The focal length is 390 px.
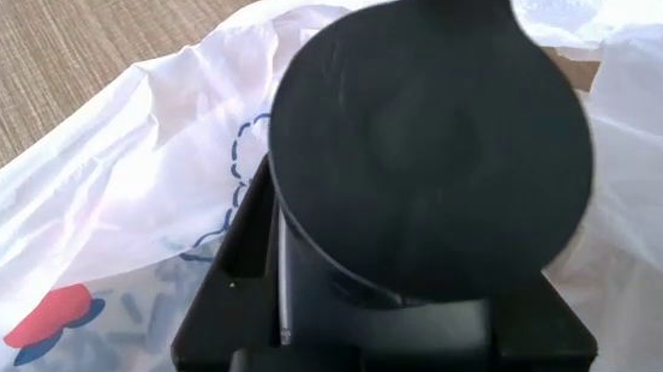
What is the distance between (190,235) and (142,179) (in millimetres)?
32

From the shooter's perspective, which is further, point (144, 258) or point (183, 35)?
point (183, 35)

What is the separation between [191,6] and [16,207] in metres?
0.134

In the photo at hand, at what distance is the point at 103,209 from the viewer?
125 millimetres

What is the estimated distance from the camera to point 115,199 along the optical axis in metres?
0.127

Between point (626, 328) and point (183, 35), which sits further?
point (183, 35)

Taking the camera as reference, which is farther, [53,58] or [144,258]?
[53,58]

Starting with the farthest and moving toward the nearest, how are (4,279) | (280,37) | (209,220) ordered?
(209,220)
(280,37)
(4,279)

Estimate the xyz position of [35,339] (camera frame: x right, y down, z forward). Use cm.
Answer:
(-10.3, 5.3, 13.4)

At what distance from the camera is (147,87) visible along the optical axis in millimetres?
133

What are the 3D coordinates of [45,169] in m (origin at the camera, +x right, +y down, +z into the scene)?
(-0.086, -0.005, 0.115)

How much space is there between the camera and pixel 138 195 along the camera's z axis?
5.18 inches

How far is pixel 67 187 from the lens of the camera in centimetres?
12.0

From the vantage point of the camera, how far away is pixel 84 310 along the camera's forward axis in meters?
0.142

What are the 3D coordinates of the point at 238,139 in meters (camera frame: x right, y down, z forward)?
(-0.035, -0.018, 0.149)

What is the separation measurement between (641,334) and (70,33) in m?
0.267

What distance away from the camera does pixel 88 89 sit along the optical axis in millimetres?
180

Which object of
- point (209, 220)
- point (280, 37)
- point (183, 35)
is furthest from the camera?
point (183, 35)

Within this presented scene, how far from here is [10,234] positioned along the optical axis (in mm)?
109

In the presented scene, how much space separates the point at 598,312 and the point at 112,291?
0.176m

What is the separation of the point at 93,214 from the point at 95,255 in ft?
0.062

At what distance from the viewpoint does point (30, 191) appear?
0.112 meters
